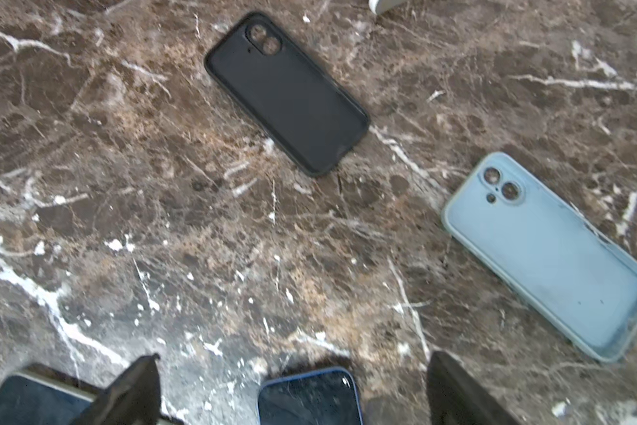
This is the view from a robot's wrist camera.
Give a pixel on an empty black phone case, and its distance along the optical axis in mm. 287,93, 287mm
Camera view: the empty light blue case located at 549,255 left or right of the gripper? Right.
